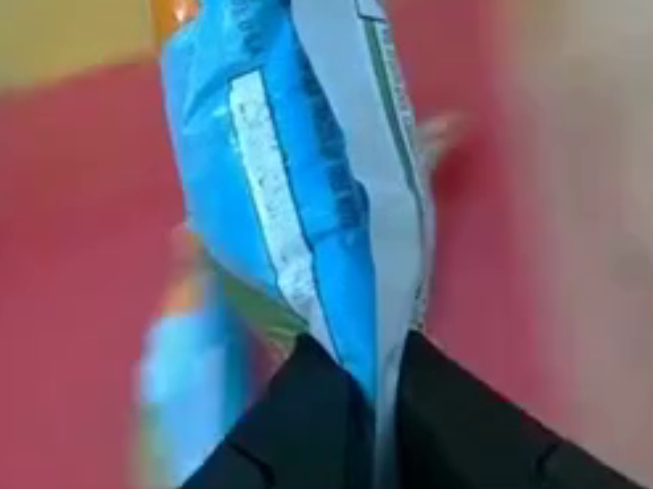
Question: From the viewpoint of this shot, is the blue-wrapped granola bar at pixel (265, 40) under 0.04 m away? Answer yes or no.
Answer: No

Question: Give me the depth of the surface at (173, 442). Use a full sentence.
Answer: The camera sees the surface at (173, 442) at a depth of 26 cm.

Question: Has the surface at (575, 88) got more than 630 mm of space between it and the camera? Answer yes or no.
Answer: No

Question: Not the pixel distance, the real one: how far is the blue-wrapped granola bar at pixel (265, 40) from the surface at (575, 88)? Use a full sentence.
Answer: As the crow flies, the blue-wrapped granola bar at pixel (265, 40) to the surface at (575, 88) is 19 cm.

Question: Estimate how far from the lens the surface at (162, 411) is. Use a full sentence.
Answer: The range from the camera to the surface at (162, 411) is 26 cm.

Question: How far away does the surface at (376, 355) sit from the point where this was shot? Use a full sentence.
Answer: The estimated depth of the surface at (376, 355) from the camera is 9 cm.

